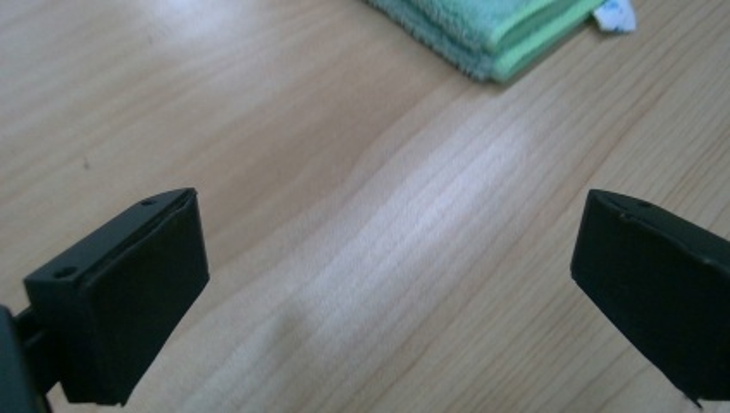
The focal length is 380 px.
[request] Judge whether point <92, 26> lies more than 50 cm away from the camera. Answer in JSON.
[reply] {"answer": false}
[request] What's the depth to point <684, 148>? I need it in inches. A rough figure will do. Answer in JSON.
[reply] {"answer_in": 6}
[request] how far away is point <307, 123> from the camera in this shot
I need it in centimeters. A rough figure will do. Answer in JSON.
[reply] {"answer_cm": 17}
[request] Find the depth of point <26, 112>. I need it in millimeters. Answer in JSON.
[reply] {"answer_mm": 181}
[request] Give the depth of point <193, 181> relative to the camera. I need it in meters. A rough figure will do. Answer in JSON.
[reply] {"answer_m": 0.16}
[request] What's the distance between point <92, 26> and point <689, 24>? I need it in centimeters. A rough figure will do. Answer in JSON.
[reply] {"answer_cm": 31}
